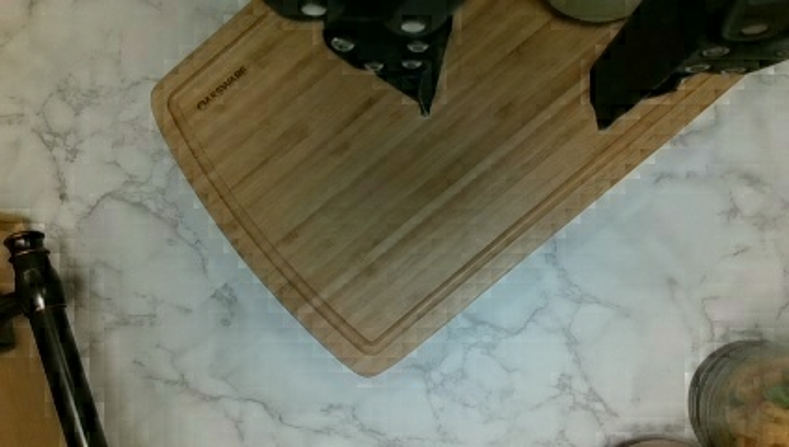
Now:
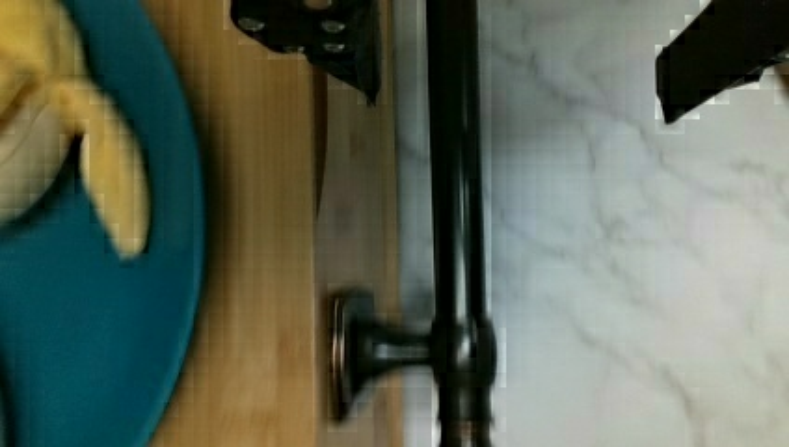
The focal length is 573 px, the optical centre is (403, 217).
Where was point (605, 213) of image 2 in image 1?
out of view
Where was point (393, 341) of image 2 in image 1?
out of view
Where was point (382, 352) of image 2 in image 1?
out of view
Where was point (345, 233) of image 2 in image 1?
out of view
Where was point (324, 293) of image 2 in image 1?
out of view
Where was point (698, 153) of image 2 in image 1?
[301, 407]
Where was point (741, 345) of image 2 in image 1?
out of view
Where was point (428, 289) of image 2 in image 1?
out of view
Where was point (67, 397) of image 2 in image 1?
out of view
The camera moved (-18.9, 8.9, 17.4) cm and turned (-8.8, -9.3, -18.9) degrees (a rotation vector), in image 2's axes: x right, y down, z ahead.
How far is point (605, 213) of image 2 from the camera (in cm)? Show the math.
Match in image 1: out of view, so can't triangulate
Depth ~ 30.6 cm
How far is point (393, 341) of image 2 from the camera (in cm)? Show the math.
Match in image 1: out of view, so can't triangulate
Depth ~ 23.1 cm
